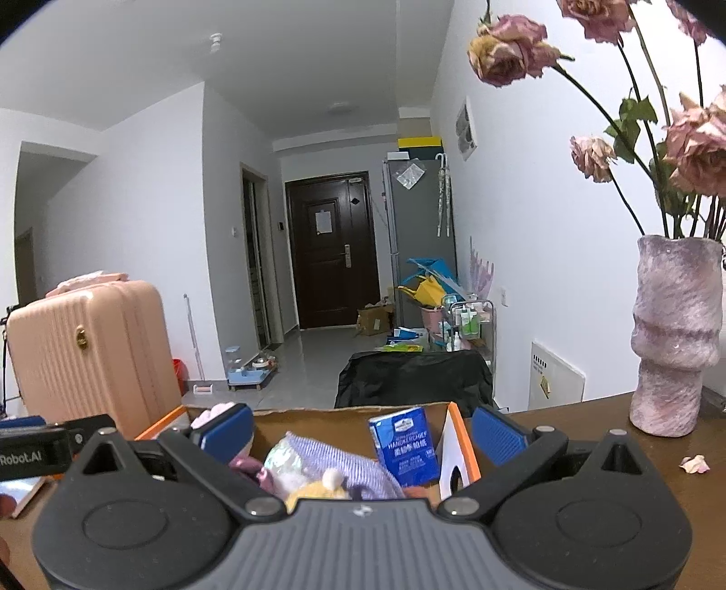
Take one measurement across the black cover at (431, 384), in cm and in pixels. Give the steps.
Physical size ≈ 48.9 cm
Edge pixels: (338, 384), (492, 384)
Size in the image = 492 - 338 = 154 px
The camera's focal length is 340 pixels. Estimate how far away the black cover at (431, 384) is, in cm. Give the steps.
Depth = focal length × physical size / size in the image = 340 × 48.9 / 154 = 108.0 cm
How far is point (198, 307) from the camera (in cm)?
251.6
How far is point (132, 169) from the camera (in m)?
2.264
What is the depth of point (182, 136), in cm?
219.7
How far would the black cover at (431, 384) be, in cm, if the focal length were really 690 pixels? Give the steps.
Depth = focal length × physical size / size in the image = 690 × 48.9 / 154 = 219.1 cm
